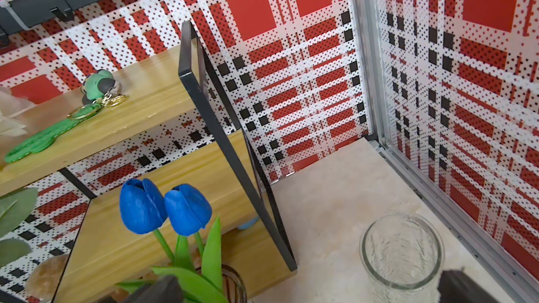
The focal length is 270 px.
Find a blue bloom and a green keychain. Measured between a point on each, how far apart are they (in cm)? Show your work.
Blue bloom: at (188, 206), depth ≈ 23.7 cm
Green keychain: at (101, 89), depth ≈ 31.2 cm
Gap across the image ≈ 17.1 cm
Depth gap = 31.2 - 23.7 = 7.5 cm
Total distance = √(gap across the image² + depth gap²) = √(17.1² + 7.5²) = 18.7 cm
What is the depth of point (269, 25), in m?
0.505
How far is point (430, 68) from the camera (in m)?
0.454
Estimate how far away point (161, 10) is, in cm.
43.1
